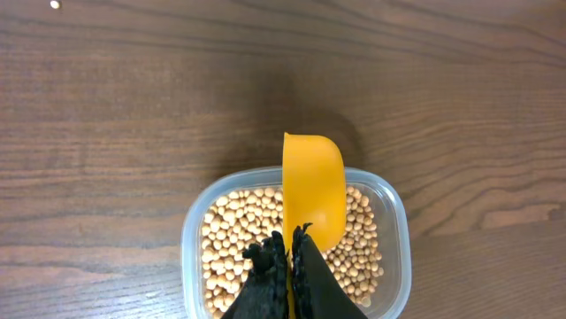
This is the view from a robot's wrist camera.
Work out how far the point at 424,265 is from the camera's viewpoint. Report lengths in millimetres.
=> 297 millimetres
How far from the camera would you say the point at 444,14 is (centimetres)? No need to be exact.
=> 34 centimetres
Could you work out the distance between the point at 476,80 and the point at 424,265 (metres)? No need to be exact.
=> 0.23 metres
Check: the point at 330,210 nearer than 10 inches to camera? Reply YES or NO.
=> YES
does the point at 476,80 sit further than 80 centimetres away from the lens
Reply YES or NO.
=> NO
